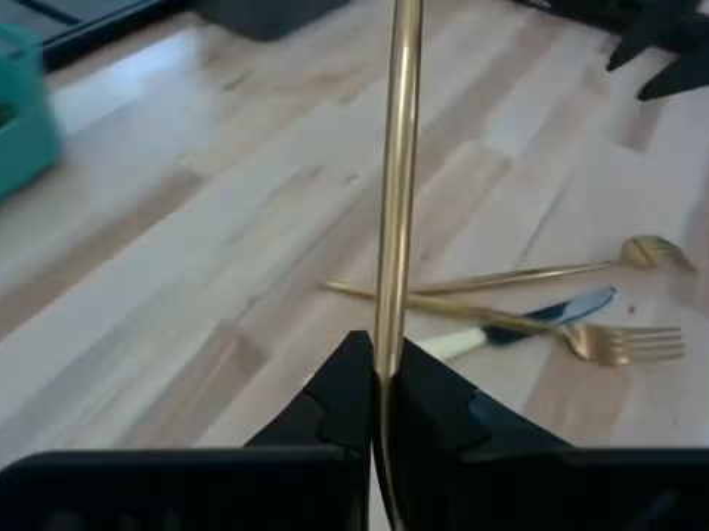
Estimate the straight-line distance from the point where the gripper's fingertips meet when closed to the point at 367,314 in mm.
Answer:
193

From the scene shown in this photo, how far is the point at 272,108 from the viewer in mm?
428

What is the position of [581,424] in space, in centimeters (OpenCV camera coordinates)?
(12.6, 8.8, 27.0)

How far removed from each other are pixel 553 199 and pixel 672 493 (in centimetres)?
38.0

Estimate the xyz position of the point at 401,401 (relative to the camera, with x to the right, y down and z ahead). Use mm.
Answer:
(8, 23, 81)

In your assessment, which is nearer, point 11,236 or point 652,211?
point 11,236

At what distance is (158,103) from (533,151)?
0.333 metres

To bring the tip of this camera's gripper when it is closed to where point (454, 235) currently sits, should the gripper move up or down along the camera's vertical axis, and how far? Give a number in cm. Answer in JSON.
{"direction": "up", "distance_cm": 4.2}

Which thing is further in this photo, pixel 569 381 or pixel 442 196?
pixel 442 196

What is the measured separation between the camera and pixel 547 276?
1.100 ft

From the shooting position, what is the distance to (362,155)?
398 millimetres

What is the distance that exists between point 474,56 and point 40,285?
46.1 centimetres

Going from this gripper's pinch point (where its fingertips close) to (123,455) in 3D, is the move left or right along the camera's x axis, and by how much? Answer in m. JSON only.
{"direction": "left", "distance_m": 0.022}

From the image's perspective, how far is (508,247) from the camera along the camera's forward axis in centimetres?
34.9

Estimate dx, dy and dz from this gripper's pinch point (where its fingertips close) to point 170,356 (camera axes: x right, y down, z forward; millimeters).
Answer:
(-111, 32, 160)

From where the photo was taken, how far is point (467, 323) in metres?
0.305

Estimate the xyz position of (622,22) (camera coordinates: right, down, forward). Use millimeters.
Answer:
(309, -280, 566)

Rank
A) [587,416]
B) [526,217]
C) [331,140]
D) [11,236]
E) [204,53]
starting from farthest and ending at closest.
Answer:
[204,53]
[331,140]
[526,217]
[11,236]
[587,416]

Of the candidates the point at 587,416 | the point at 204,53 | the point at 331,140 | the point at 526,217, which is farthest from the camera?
the point at 204,53

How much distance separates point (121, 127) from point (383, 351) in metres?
0.386

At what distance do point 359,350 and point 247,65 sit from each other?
0.443 m

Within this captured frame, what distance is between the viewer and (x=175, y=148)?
383 millimetres

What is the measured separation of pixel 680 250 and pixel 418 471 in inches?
14.68

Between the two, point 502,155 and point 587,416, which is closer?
point 587,416

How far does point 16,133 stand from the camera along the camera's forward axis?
1.003 ft

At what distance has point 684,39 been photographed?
0.494 m

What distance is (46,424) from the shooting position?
0.785 feet
